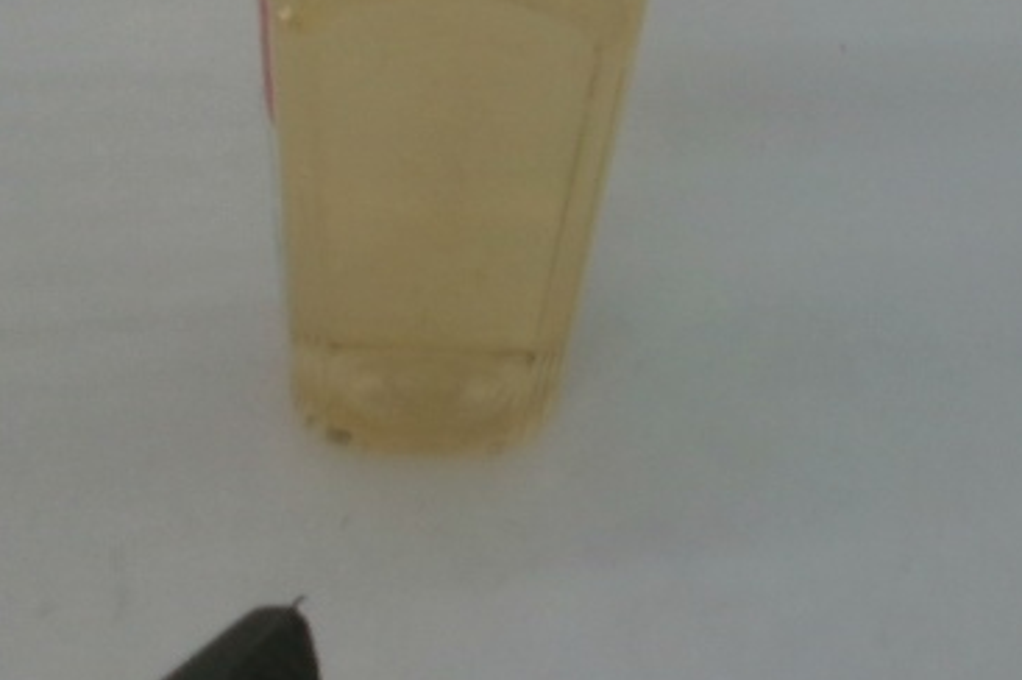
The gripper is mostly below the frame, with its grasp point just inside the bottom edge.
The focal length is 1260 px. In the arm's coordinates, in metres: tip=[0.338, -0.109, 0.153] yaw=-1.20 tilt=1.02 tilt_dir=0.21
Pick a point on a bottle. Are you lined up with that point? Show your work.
Bottle: pixel (452, 174)
Going straight down, the gripper lands: below the picture
Offset right in the picture ≈ -0.028 m
Offset up in the picture ≈ 0.103 m
Picture right, in the arm's axes = (cos(yaw), sin(yaw)) = (cos(-1.20), sin(-1.20)) = (0.362, -0.932)
Picture up, in the arm's axes = (-sin(yaw), cos(yaw)) = (0.932, 0.362)
Move = offset right · picture right + offset up · picture up = -0.028 · (0.362, -0.932) + 0.103 · (0.932, 0.362) = (0.086, 0.063) m
Goal = tip + move = (0.338, -0.109) + (0.086, 0.063) = (0.424, -0.046) m
Length of the move = √(0.086² + 0.063²) = 0.107 m
Lined up (within 0.02 m)? 0.107 ≥ 0.02, so no
